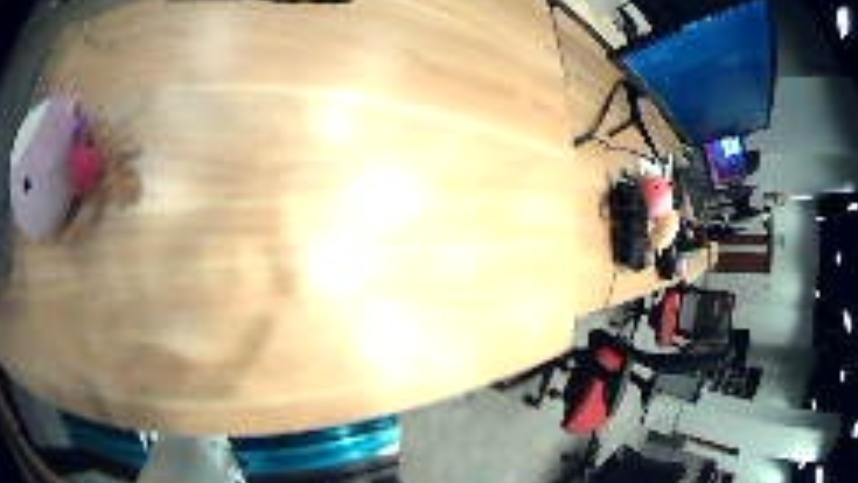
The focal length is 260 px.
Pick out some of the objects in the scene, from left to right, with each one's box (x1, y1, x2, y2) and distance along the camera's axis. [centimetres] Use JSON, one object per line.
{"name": "red office chair", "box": [560, 343, 627, 434], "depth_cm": 85.2}
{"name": "pink and white object", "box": [641, 175, 672, 220], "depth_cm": 55.9}

